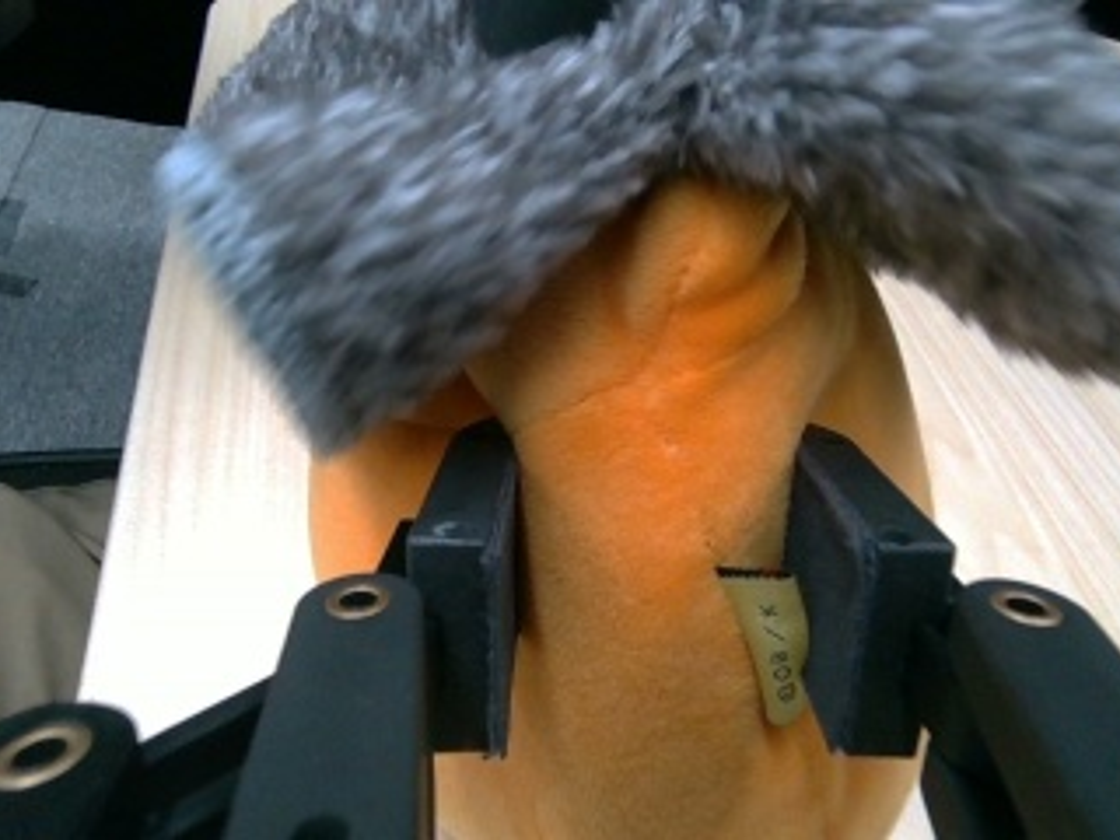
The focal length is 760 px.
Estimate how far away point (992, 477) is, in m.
0.248
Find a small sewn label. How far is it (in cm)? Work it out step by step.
Position in the image: (771, 645)
Opposite edges: (754, 568), (801, 710)
Apparent size = √((801 - 754)² + (710 - 568)²) = 150 px
Physical size ≈ 1.7 cm
Distance from the camera = focal length · physical size / apparent size = 760 · 1.7 / 150 = 8.6 cm
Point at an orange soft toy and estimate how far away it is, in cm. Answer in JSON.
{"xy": [670, 526], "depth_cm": 8.2}
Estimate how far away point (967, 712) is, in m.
0.065
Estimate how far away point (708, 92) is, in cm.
7.0
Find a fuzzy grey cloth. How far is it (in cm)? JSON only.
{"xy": [670, 159], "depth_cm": 7.3}
